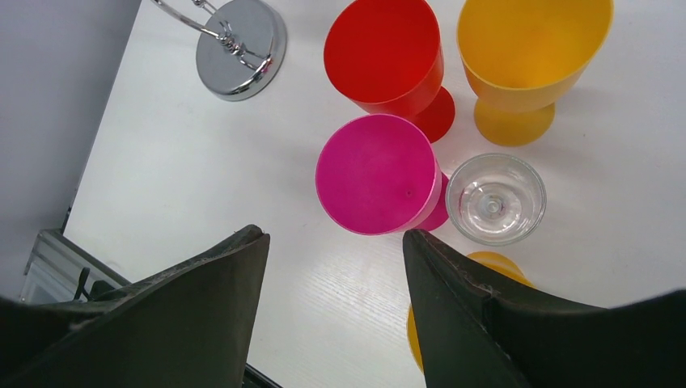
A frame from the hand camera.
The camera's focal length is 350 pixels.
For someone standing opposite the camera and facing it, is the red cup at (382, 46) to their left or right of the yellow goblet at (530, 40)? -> right
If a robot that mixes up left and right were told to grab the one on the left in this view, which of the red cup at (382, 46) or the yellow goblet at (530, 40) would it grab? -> the yellow goblet
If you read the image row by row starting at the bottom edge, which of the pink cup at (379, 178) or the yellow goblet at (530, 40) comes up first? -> the pink cup
